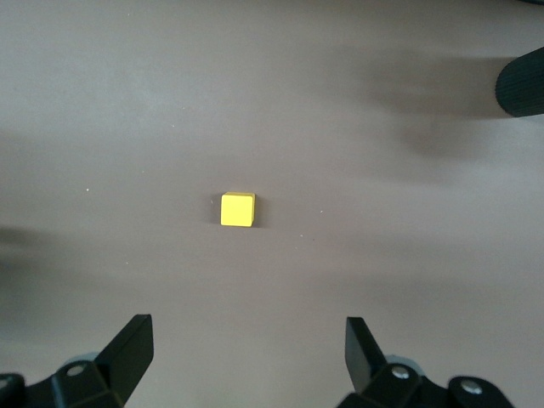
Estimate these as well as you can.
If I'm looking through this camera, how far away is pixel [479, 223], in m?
Approximately 0.572 m.
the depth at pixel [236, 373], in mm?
Somewhere near 627 mm.
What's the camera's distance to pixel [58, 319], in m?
0.615 m or so.
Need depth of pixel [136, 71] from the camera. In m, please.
It's roughly 0.539 m from the lens.
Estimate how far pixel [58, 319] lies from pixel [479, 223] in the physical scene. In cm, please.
Looks like 79.1 cm.
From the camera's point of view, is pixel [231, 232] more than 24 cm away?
Yes
